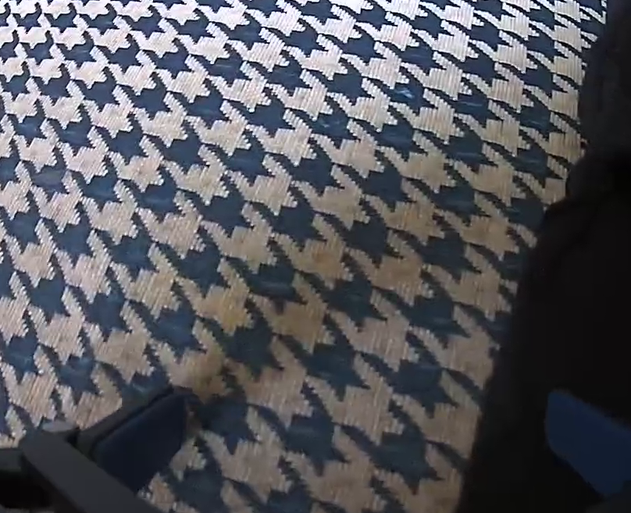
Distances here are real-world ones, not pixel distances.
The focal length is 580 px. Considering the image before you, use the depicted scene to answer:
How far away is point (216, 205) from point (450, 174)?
0.079m

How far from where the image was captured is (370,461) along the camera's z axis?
0.144 meters

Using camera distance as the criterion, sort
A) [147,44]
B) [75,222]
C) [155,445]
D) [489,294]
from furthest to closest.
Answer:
[147,44] > [75,222] > [489,294] > [155,445]

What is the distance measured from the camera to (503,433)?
141mm

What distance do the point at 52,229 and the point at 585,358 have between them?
0.580 ft

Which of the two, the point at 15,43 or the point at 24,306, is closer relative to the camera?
the point at 24,306

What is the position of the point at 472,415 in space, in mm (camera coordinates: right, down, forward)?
(42, 43, 150)

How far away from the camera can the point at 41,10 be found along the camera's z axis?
0.258 metres

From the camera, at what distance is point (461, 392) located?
0.505ft

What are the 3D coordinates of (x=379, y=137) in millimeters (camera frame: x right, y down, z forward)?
(22, -42, 202)

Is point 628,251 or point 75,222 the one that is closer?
point 628,251

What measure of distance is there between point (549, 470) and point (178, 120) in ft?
0.566

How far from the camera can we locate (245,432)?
150 millimetres

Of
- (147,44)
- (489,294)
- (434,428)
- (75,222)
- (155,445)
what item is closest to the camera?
(155,445)

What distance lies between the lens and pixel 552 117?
7.98 inches

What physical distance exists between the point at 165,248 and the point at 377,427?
87 millimetres

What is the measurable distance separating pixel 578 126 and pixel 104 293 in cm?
17.8

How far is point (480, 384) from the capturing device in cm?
15.5

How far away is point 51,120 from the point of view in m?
0.216

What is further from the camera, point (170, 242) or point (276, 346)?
point (170, 242)

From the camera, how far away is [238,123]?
0.209 m

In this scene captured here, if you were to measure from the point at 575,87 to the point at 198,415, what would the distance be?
0.605ft

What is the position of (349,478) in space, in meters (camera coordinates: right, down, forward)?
(0.008, 0.057, 0.142)
